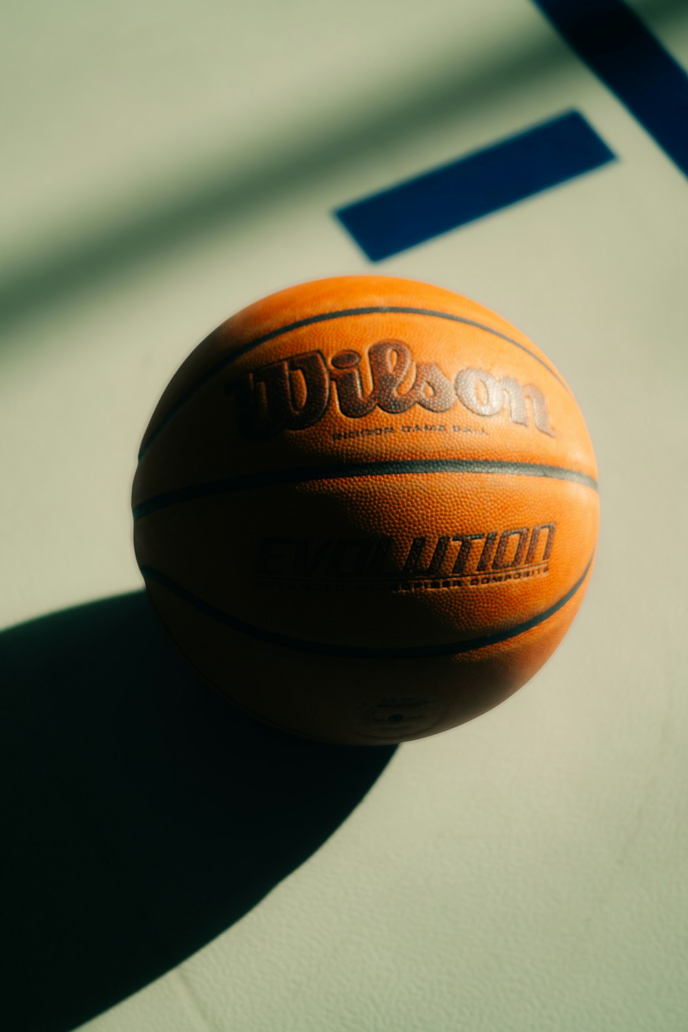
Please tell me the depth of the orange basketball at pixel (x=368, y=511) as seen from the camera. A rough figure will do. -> Roughly 55 cm from the viewpoint.
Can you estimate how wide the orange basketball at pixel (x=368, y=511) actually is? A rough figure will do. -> Around 24 cm, I'd say.
